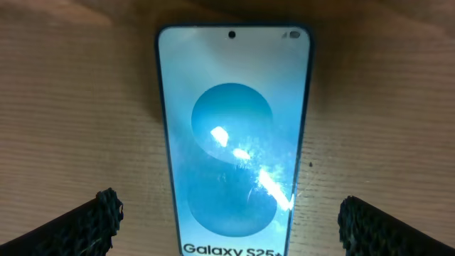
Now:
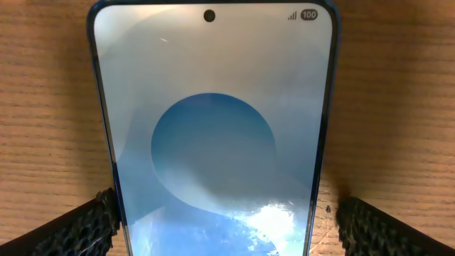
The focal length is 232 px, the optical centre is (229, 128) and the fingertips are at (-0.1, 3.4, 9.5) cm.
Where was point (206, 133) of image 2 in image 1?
[227, 108]
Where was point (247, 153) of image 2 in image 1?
[254, 122]
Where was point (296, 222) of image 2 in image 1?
[286, 171]
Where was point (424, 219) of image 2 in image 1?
[378, 173]
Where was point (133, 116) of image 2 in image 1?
[181, 96]
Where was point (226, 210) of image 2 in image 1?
[239, 161]
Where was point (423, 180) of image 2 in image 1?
[377, 144]
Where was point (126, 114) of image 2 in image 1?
[176, 96]
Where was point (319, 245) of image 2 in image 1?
[304, 191]
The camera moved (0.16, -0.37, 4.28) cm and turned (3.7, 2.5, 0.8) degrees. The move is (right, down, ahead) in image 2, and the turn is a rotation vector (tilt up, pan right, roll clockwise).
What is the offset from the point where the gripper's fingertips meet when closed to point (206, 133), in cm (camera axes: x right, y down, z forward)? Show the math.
Same point in image 1: (227, 108)
Lens distortion: small
Corrected for the turn = (227, 108) rotated by (-3.7, -2.5, -0.8) degrees = (217, 123)
Disparity in x = 217 - 206 = 11 px
Pixels from centre = 217 - 229 = -12 px
Depth = (focal length * move right - pixels from centre * move ahead) / disparity = (232 * 0.16 - (-12) * 4.28) / 11 = (37.12 - (-51.36)) / 11 = 88.48 / 11 = 8.0 cm
Right of the camera = (x - centre x) * depth / focal length = (206 - 229) * 8.0 / 232 = -0.8 cm
Down from the camera = (y - centre y) * depth / focal length = (133 - 128) * 8.0 / 232 = 0.2 cm
From the fingertips = (right, down, depth) - fingertips = (-0.8, 0.2, 8.0) - (-0.1, 3.4, 9.5) = (-0.7, -3.2, -1.5) cm
Between the fingers? no
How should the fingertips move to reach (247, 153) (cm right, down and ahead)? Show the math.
Same point in image 1: (254, 122)
Lens distortion: small
Corrected for the turn = (254, 122) rotated by (-3.7, -2.5, -0.8) degrees = (244, 137)
Disparity in y = 137 - 153 = -16 px
Pixels from centre = 137 - 128 = 9 px
Depth = (focal length * move down - pixels from centre * move ahead) / disparity = (232 * (-0.37) - 9 * 4.28) / (-16) = (-85.84 - 38.52) / (-16) = -124.36 / (-16) = 7.8 cm
Right of the camera = (x - centre x) * depth / focal length = (247 - 229) * 7.8 / 232 = 0.6 cm
Down from the camera = (y - centre y) * depth / focal length = (153 - 128) * 7.8 / 232 = 0.8 cm
From the fingertips = (right, down, depth) - fingertips = (0.6, 0.8, 7.8) - (-0.1, 3.4, 9.5) = (0.7, -2.6, -1.7) cm
Between the fingers? no
